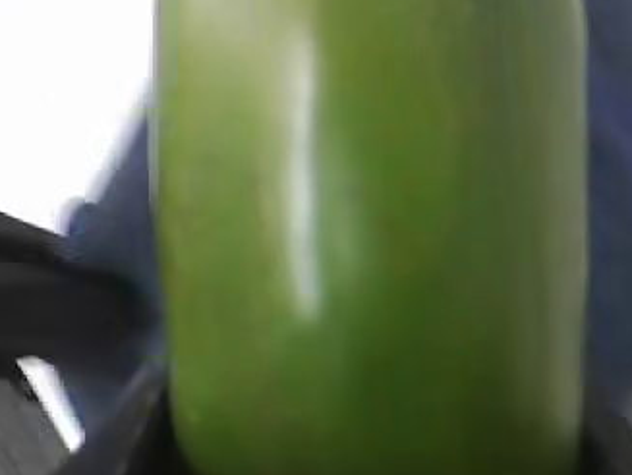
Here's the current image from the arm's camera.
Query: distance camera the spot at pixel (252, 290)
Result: 83 mm.
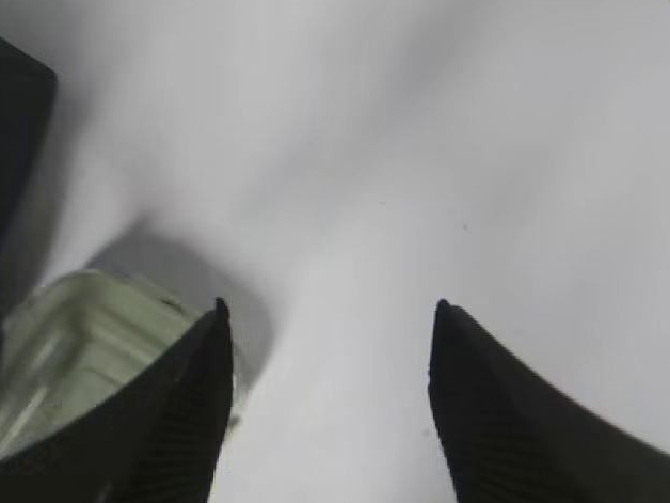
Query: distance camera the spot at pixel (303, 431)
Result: 293 mm.
